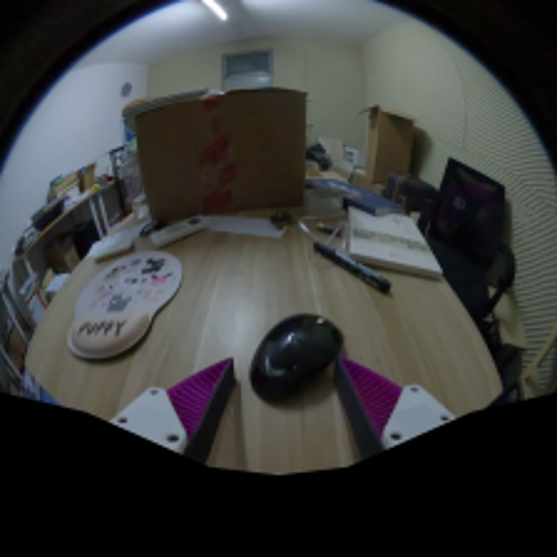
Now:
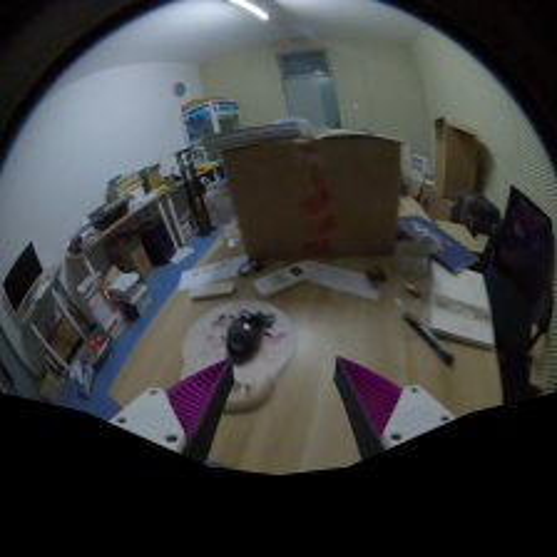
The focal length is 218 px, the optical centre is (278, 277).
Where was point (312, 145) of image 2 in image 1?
[215, 100]
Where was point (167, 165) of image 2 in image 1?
[102, 165]
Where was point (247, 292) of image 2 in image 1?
[144, 246]
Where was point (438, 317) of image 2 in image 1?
[359, 245]
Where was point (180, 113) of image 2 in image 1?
[121, 112]
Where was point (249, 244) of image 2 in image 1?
[153, 206]
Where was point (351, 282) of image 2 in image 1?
[254, 226]
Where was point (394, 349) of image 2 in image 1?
[302, 278]
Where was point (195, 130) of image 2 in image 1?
[131, 130]
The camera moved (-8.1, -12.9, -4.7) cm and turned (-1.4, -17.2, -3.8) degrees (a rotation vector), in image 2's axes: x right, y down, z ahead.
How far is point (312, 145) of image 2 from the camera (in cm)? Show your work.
In image 1: (215, 100)
Lens distortion: too large to triangulate
Estimated depth ≈ 40.2 cm
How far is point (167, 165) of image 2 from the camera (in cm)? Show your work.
In image 1: (102, 165)
Lens distortion: too large to triangulate
Estimated depth ≈ 263.1 cm
